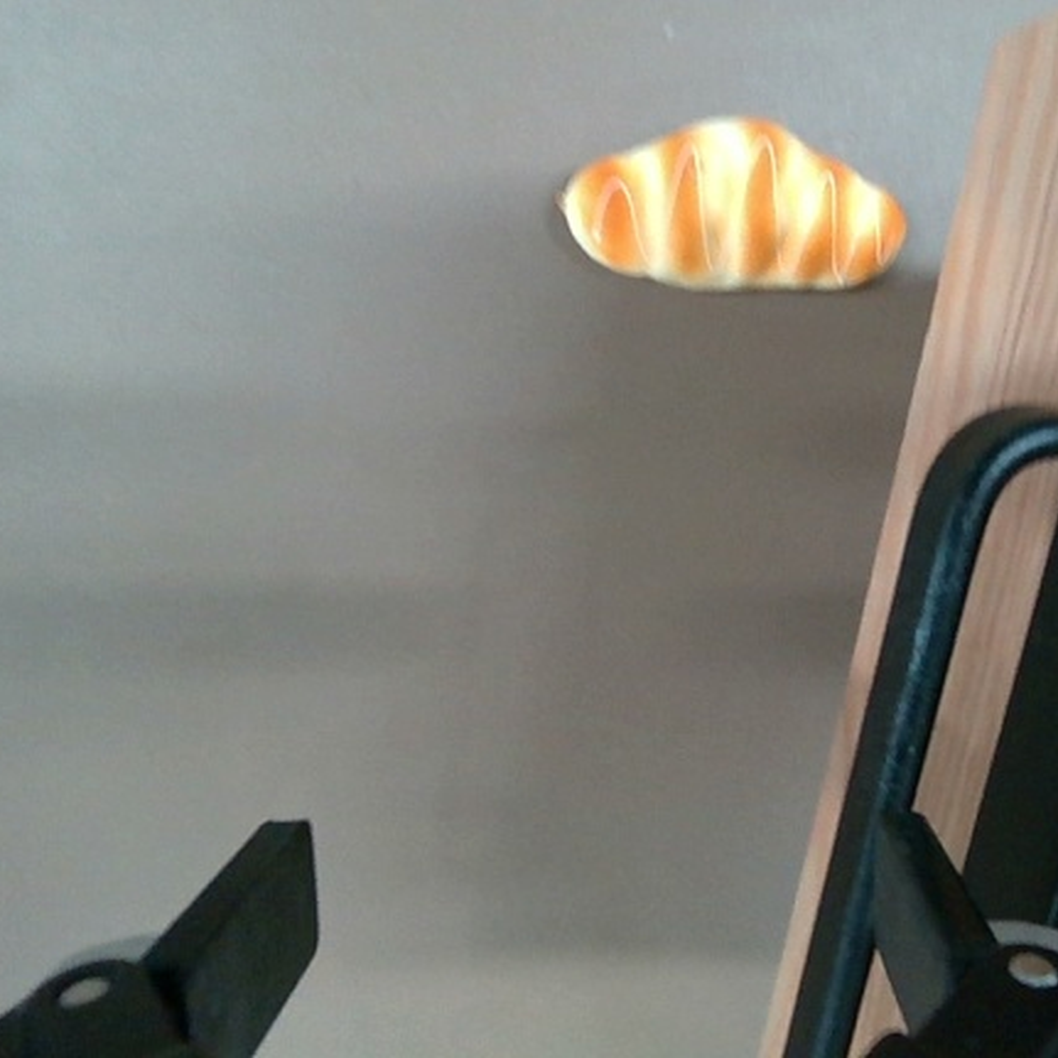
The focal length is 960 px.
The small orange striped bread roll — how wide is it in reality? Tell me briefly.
Looks like 6.3 cm.
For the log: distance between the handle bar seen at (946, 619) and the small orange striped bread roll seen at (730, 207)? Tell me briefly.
23.8 cm or so.
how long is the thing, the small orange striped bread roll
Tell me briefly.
Around 13.1 cm long.
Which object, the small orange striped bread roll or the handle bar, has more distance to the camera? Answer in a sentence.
It's the small orange striped bread roll.
